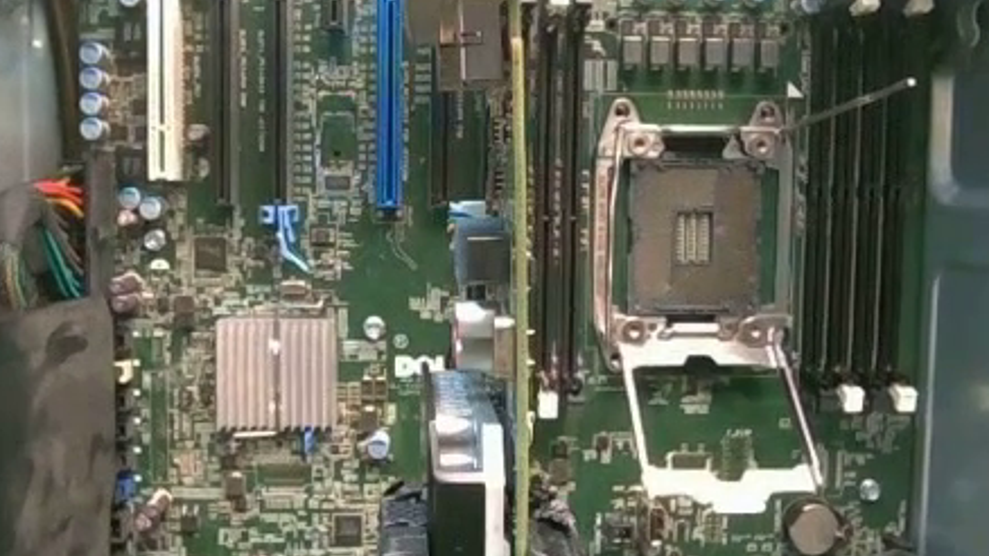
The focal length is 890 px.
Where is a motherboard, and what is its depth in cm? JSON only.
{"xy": [312, 240], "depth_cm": 33.4}
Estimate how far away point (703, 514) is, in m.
0.346
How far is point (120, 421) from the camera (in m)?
0.333
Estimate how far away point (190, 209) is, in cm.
33.3
